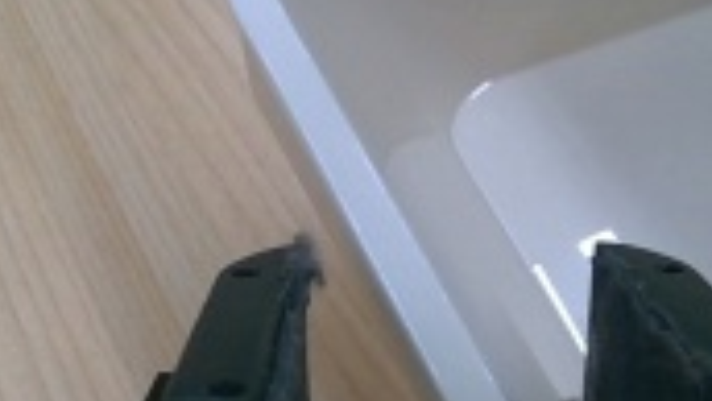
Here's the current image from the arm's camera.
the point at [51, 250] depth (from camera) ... 16 centimeters
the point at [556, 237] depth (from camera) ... 16 centimeters
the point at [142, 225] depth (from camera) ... 16 centimeters
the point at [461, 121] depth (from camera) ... 18 centimeters
